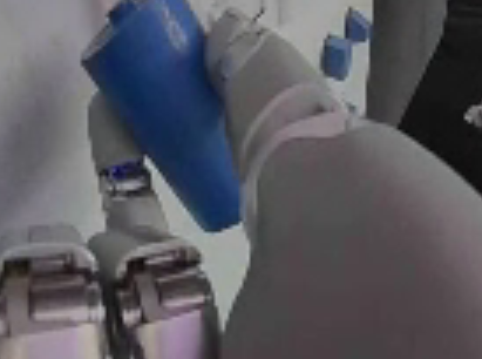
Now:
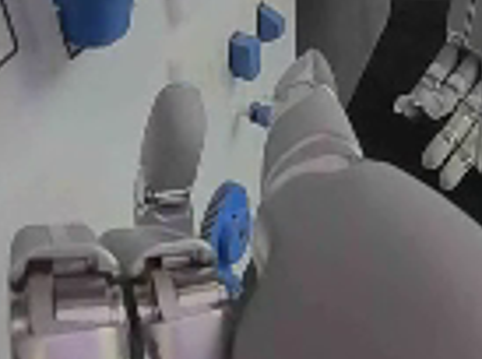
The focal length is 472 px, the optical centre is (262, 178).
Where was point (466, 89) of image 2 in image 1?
out of view
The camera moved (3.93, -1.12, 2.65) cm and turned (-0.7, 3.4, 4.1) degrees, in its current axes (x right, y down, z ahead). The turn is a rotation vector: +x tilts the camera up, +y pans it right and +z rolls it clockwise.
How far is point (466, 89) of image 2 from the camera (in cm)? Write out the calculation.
Match in image 1: out of view, so can't triangulate
Depth by eye ≈ 37.6 cm
